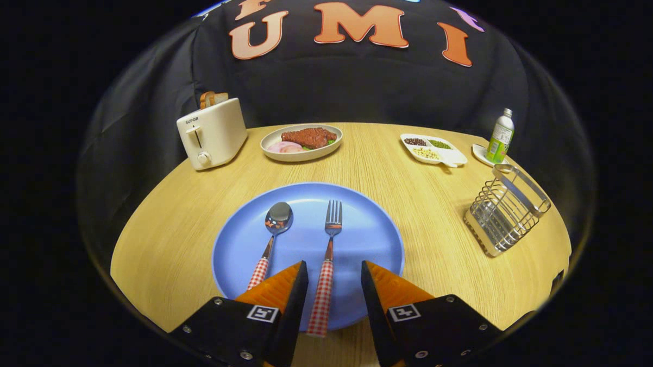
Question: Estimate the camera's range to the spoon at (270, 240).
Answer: 0.188 meters

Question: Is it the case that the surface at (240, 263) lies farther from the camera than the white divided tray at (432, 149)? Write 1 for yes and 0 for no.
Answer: 0

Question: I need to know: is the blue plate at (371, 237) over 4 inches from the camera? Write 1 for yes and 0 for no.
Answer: 1

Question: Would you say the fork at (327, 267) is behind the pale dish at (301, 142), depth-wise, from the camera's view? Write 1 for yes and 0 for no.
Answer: 0

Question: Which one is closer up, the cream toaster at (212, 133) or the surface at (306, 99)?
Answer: The cream toaster at (212, 133)

